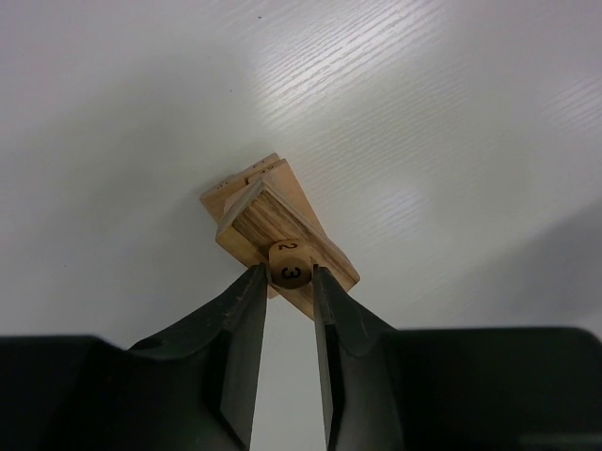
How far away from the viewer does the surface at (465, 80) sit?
roughly 23 cm

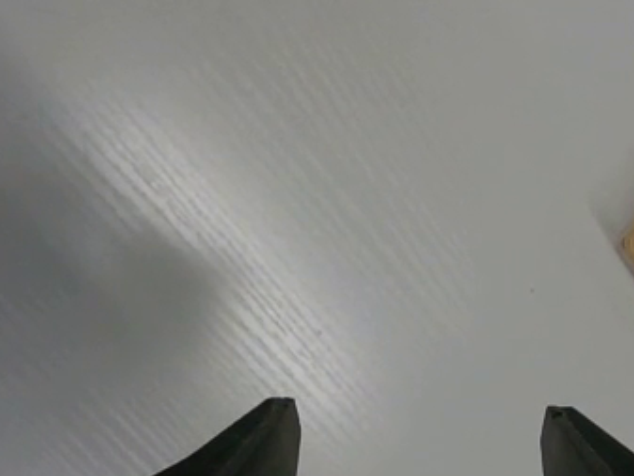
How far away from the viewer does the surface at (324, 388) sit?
roughly 30 cm

